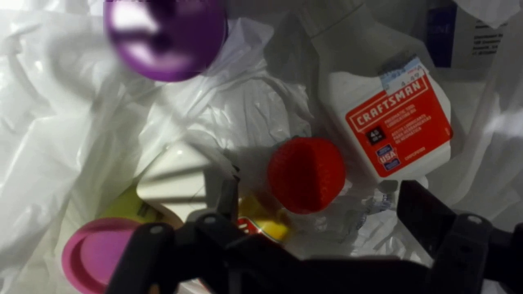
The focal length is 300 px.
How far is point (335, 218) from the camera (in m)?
0.205
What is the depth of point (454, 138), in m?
0.162
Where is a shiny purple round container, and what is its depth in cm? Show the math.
Pixel: (171, 44)
Edge pixels: (110, 41), (225, 41)
Apparent size = 225 - 110 = 115 px
Actual size ≈ 4.4 cm
Depth = focal length · actual size / apparent size = 300 · 4.4 / 115 = 11.5 cm
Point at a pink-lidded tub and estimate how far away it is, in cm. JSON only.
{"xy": [104, 252], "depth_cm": 15.2}
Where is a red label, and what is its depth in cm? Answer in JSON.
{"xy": [398, 126], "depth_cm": 15.8}
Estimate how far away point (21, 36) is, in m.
0.112
